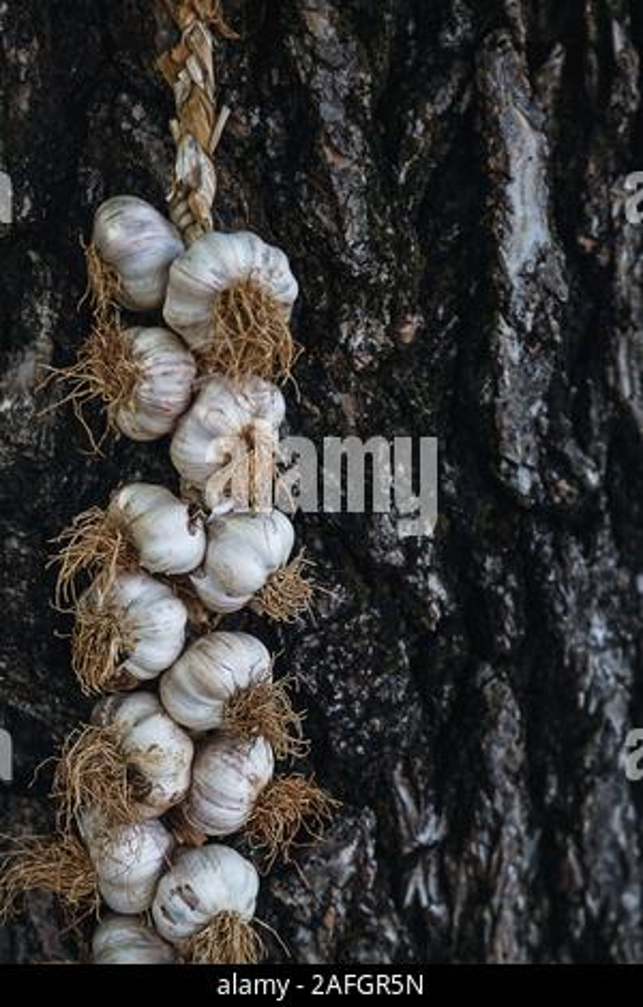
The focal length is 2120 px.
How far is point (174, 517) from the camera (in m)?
0.82
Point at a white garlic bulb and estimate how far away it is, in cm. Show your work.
Pixel: (228, 436)
Edges: (200, 489), (260, 378)
Size in the image = sqrt((260 - 200)^2 + (489 - 378)^2) = 126 px
Physical size: about 4.9 cm
Distance from the camera = focal length * physical size / size in the image = 2120 * 4.9 / 126 = 82.4 cm
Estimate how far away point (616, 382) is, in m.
0.88
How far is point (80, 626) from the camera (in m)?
0.83
